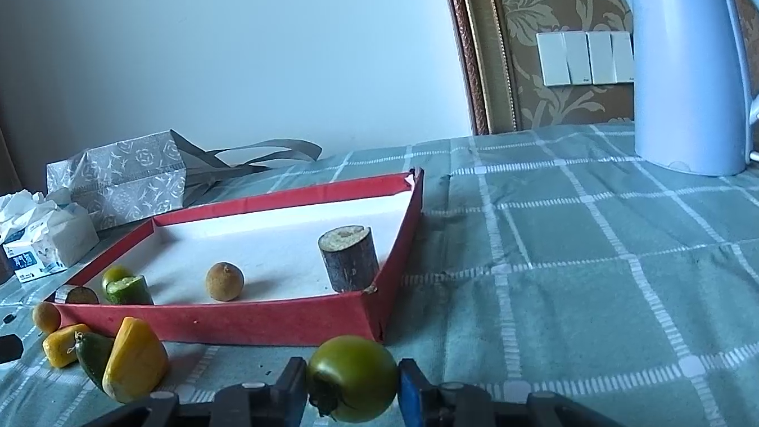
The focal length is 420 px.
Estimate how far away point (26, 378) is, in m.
0.263
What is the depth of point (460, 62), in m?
0.585
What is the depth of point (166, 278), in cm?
36.8
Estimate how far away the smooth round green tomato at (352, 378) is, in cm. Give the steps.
Real span: about 2.8 cm
Opposite edges: (352, 336), (352, 422)
Span in the image = 422 - 336 = 86 px
Depth = focal length * real span / span in the image = 420 * 2.8 / 86 = 13.7 cm
